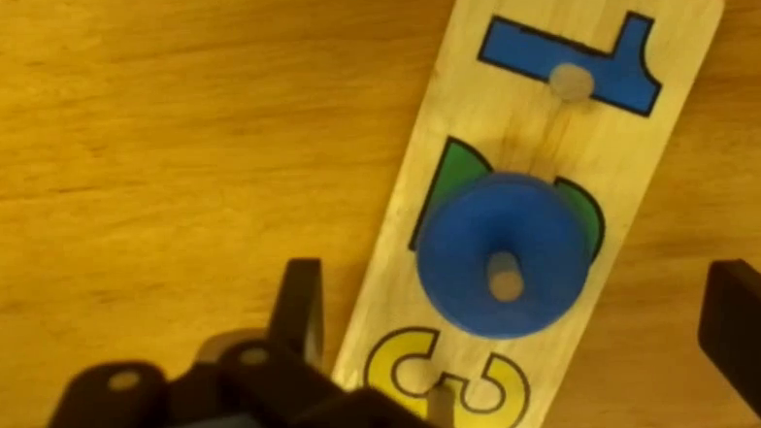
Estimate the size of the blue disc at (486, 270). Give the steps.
True span ≈ 3.9 cm
Edges: (434, 307), (572, 210)
Span in pixels = √((572 − 434)² + (307 − 210)²) = 169 px
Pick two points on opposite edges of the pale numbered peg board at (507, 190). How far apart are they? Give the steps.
True span ≈ 5.7 cm
Edges: (405, 154), (627, 232)
Span in pixels = √((627 − 405)² + (232 − 154)²) = 235 px
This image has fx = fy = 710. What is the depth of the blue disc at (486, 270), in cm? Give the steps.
Distance = focal length × true span / span in pixels = 710 × 3.9 / 169 = 16.4 cm
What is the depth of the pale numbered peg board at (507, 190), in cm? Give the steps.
Distance = focal length × true span / span in pixels = 710 × 5.7 / 235 = 17.2 cm
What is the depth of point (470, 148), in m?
0.170
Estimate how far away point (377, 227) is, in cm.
18.3
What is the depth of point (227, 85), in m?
0.175
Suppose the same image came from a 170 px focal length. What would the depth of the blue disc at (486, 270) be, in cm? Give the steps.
Distance = focal length × true span / span in pixels = 170 × 3.9 / 169 = 3.9 cm
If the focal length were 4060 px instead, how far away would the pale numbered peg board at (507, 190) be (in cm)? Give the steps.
Distance = focal length × true span / span in pixels = 4060 × 5.7 / 235 = 98.5 cm
